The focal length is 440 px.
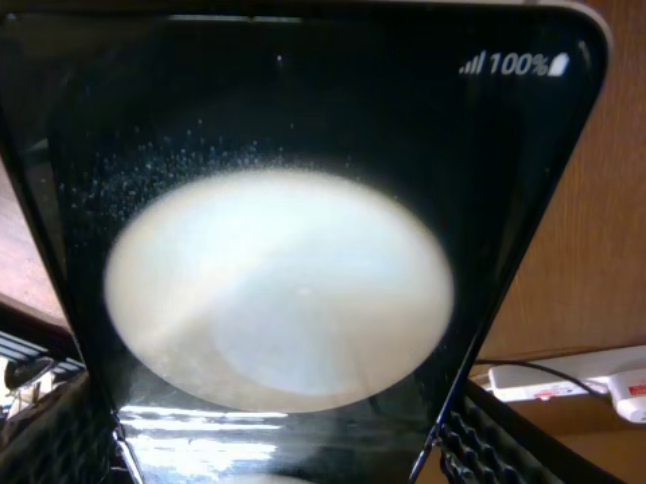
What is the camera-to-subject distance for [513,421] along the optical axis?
7.6 centimetres

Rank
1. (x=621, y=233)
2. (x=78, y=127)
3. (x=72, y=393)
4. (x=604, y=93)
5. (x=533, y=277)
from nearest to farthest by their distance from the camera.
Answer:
(x=78, y=127) → (x=72, y=393) → (x=604, y=93) → (x=621, y=233) → (x=533, y=277)

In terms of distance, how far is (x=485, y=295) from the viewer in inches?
2.86

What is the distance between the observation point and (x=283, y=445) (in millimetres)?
97

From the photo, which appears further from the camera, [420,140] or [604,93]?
[604,93]

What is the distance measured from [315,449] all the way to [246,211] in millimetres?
64

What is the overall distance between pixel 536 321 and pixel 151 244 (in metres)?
0.40

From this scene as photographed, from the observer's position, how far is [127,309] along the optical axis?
0.229 feet

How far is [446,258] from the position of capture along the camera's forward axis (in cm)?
6.9

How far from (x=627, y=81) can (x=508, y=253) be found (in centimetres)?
17.9

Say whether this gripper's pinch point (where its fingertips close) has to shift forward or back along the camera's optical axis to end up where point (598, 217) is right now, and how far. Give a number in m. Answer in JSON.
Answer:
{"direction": "forward", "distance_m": 0.180}

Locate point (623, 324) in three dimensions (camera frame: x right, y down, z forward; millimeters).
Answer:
(261, 72, 402)

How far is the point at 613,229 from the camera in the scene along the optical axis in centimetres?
28.5

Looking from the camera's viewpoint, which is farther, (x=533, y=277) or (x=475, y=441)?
(x=533, y=277)

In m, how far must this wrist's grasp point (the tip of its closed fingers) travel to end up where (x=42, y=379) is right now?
0.41

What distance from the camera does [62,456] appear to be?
0.228 feet

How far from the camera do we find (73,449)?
73mm

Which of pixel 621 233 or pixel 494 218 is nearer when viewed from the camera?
pixel 494 218

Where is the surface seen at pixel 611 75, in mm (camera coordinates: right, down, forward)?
(121, -70, 194)

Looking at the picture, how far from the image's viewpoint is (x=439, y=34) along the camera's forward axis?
0.168 feet

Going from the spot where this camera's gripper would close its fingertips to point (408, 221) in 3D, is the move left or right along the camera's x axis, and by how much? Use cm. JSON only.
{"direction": "right", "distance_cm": 2.2}

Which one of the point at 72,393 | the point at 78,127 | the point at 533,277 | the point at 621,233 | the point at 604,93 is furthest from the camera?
the point at 533,277

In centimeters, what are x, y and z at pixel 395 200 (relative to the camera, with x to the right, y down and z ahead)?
(1.0, -0.6, 6.3)

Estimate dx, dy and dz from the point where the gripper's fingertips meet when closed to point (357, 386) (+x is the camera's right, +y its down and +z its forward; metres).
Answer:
(0.016, -0.006, -0.011)

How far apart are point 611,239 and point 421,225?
11.22 inches

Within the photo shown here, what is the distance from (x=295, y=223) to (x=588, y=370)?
483mm
